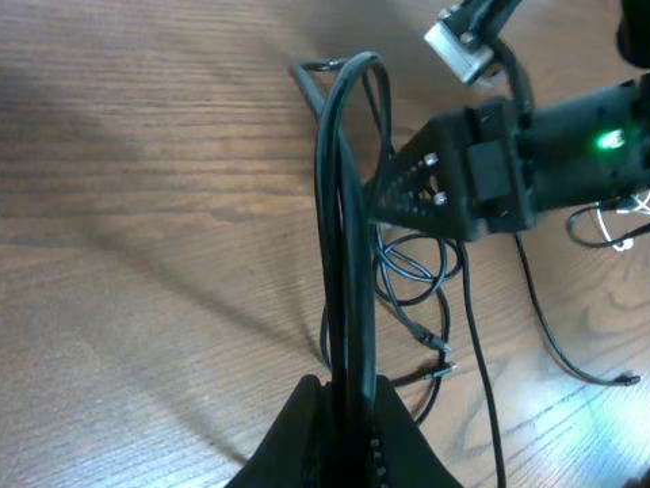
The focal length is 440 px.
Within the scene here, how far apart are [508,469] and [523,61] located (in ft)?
1.61

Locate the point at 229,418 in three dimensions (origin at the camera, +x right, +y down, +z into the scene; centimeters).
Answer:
(-6.0, 11.0, 28.0)

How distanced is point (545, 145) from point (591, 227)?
1.410 ft

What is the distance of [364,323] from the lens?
87 mm

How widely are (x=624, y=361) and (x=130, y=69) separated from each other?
60.2 centimetres

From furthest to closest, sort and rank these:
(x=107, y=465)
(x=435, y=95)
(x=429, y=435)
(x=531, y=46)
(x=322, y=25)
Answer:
(x=531, y=46) → (x=435, y=95) → (x=322, y=25) → (x=429, y=435) → (x=107, y=465)

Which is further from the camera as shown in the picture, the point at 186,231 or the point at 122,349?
the point at 186,231

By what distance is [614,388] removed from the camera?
0.49m

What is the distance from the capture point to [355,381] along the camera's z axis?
0.08 metres

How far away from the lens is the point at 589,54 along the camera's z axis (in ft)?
2.23

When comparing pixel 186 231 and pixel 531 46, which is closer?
pixel 186 231

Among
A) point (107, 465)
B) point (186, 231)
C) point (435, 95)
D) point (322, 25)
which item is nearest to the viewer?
point (107, 465)

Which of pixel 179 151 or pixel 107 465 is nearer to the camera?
pixel 107 465

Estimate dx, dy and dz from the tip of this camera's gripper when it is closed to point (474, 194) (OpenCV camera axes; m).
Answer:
(0.066, -0.057, 0.105)

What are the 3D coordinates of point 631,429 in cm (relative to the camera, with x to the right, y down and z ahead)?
(35.5, 21.4, 48.8)

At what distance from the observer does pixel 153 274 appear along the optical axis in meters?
0.28

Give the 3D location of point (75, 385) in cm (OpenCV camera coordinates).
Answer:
(-13.7, 7.7, 24.5)

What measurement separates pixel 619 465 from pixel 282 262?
0.44 meters

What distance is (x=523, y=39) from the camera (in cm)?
58.4

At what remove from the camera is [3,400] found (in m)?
0.23

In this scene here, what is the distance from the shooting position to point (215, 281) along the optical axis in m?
0.30

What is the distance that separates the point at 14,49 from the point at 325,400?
30.5 cm

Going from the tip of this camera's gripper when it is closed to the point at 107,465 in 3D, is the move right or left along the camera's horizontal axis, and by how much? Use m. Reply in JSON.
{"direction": "left", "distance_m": 0.122}

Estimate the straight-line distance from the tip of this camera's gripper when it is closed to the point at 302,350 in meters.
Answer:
0.23

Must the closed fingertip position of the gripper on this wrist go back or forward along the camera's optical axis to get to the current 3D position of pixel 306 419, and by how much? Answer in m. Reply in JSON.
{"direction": "back", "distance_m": 0.022}

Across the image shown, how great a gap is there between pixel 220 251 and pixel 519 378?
311 mm

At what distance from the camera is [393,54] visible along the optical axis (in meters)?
0.45
